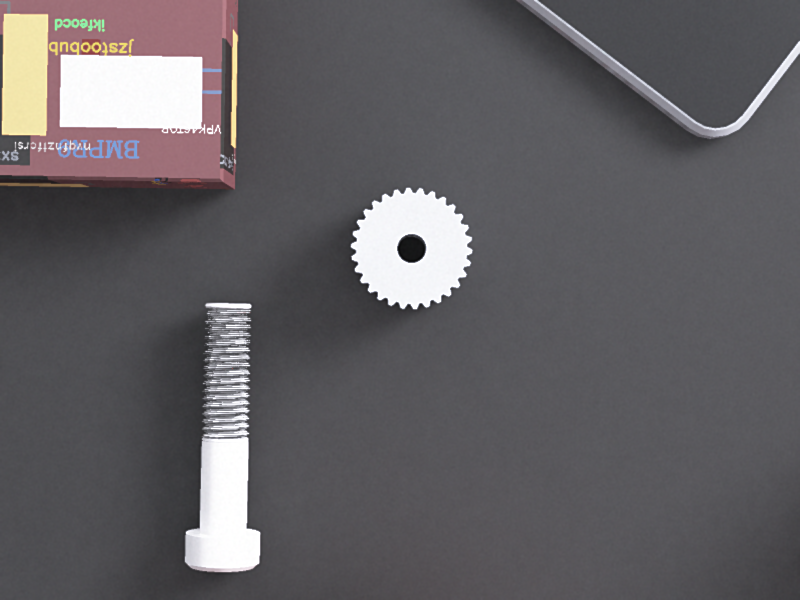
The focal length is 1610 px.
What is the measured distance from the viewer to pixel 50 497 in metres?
0.415

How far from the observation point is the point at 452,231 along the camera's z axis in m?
0.394

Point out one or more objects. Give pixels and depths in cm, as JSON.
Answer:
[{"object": "bolt", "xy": [224, 453], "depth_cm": 40.0}]

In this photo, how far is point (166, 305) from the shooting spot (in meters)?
0.415

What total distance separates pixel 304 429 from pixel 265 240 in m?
0.050

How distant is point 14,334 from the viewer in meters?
0.415

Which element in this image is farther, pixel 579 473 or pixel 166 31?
pixel 579 473

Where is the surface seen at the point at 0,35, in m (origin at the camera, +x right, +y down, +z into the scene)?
(-0.096, -0.064, 0.387)

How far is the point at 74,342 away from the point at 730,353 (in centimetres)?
16.9

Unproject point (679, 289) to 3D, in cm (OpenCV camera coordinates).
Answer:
(7.2, -0.3, 41.5)

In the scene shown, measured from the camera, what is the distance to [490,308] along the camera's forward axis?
41.5 cm

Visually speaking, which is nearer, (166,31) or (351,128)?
(166,31)

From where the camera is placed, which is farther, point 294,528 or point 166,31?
point 294,528

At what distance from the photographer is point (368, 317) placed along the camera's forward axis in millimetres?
415

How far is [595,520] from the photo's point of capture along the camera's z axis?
0.415 meters

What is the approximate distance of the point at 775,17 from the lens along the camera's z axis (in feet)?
1.334

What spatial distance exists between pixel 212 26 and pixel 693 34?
12.1cm

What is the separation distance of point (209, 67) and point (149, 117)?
0.062 feet
